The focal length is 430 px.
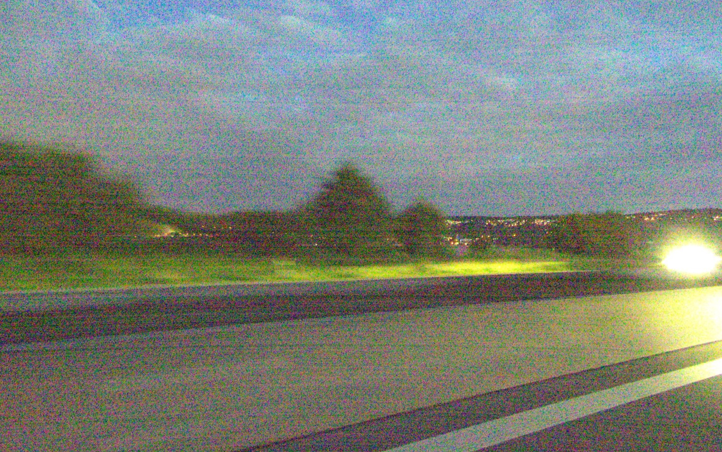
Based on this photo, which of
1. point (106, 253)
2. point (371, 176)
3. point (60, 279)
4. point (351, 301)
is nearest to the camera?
point (351, 301)

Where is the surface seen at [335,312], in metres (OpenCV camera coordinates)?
(-0.33, 1.05, 5.43)

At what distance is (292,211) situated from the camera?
99.7 ft

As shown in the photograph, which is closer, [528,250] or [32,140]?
[32,140]

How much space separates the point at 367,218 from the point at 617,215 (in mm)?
35076

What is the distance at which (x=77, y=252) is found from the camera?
2237 centimetres

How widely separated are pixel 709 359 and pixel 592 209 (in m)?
50.7

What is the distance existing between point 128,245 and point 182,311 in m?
20.9

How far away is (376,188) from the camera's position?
32.7 metres

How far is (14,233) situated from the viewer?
68.7 ft

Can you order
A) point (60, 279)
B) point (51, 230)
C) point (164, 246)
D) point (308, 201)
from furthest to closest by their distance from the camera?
point (308, 201) → point (164, 246) → point (51, 230) → point (60, 279)

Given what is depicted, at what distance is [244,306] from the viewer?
20.5 ft

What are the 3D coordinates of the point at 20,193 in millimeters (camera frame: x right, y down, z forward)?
(-17177, -1553, 21024)

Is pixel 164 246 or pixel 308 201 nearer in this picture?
pixel 164 246

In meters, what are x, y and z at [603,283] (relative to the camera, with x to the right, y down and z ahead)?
(5.54, 1.28, 10.12)

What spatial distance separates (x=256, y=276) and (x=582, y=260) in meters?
31.5

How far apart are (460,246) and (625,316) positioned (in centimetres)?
3773

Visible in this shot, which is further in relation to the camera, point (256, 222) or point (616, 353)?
point (256, 222)

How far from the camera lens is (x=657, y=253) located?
5631 cm

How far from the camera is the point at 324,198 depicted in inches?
1302

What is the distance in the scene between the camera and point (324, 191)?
1311 inches

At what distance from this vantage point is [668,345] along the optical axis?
6253 millimetres

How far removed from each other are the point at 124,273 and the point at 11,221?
5974 millimetres
